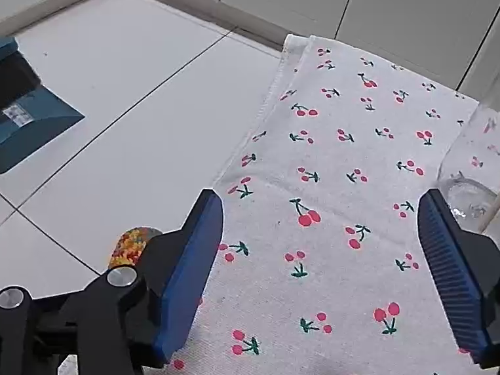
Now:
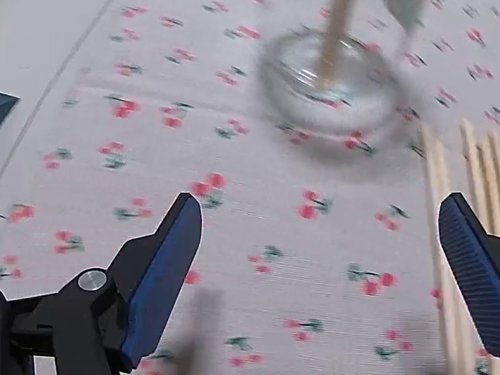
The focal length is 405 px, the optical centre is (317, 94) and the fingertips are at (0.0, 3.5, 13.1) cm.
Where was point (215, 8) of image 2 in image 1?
[383, 133]
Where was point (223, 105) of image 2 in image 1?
[398, 238]
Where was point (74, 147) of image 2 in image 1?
[252, 244]
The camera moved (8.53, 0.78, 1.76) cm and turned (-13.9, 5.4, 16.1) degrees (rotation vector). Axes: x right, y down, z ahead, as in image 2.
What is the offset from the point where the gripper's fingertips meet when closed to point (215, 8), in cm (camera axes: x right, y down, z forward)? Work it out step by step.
In image 1: (383, 133)
Lens distortion: small
Without the rotation = (383, 133) rotated by (13.9, -5.4, -16.1) degrees = (340, 21)
Shift in x = 340 - 215 = 125 px
Pixels from centre = 340 - 317 = 23 px
Depth = (focal length * move right - pixels from centre * move ahead) / shift = (405 * 8.53 - 23 * 1.76) / 125 = (3454.65 - 40.48) / 125 = 3414.17 / 125 = 27.3 cm
Right of the camera ~ -7.1 cm
Down from the camera ~ -6.1 cm
From the fingertips = (right, down, depth) - fingertips = (-7.1, -6.1, 27.3) - (0.0, 3.5, 13.1) = (-7.1, -9.6, 14.2) cm
If I closed now, would that point be between the fingertips? no
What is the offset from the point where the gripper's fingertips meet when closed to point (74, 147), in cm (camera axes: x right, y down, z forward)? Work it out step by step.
In image 1: (252, 244)
Lens distortion: too large to triangulate
Estimated depth ~ 17.0 cm
Right of the camera ~ -11.9 cm
Down from the camera ~ 2.6 cm
From the fingertips = (right, down, depth) - fingertips = (-11.9, 2.6, 17.0) - (0.0, 3.5, 13.1) = (-11.9, -0.9, 3.9) cm
If I closed now, would that point be between the fingertips? no
